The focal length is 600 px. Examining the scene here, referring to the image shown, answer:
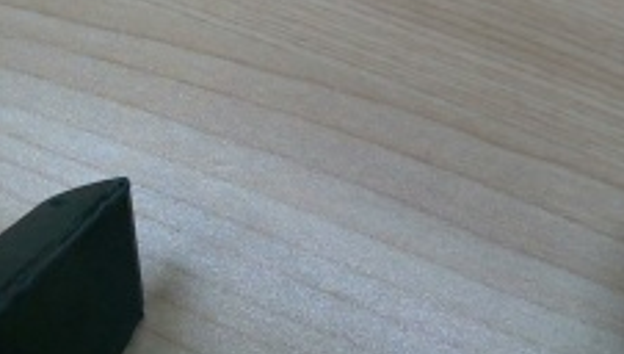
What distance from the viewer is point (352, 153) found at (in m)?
0.112

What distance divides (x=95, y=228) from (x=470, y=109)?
72 millimetres

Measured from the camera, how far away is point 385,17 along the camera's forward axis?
4.94 inches

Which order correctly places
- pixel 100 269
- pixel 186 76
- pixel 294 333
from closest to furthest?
pixel 100 269, pixel 294 333, pixel 186 76

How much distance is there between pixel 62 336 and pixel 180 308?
0.112 ft

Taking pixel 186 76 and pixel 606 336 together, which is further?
pixel 186 76

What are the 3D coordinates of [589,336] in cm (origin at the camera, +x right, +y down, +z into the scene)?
(4.5, 2.6, 9.5)

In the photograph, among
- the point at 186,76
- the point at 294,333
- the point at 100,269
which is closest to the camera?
the point at 100,269

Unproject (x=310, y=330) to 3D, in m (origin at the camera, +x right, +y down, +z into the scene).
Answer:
(0.000, 0.025, 0.099)

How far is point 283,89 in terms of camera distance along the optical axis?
0.119 m

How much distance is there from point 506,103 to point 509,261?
32 millimetres

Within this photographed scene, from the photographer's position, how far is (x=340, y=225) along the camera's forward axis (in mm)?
106

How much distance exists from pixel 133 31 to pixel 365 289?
0.239 ft

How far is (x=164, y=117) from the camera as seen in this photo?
11.8cm

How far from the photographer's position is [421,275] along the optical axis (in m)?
0.101

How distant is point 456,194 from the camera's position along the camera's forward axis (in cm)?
10.7

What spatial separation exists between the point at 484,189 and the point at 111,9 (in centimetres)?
8.7

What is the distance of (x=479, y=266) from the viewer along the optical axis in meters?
0.101

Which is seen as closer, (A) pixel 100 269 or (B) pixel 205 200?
(A) pixel 100 269

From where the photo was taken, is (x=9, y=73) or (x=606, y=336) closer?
(x=606, y=336)

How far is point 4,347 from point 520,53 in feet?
0.334

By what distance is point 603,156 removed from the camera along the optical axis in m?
0.108

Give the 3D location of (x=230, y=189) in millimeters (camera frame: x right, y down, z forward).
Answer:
(-15, 2, 111)
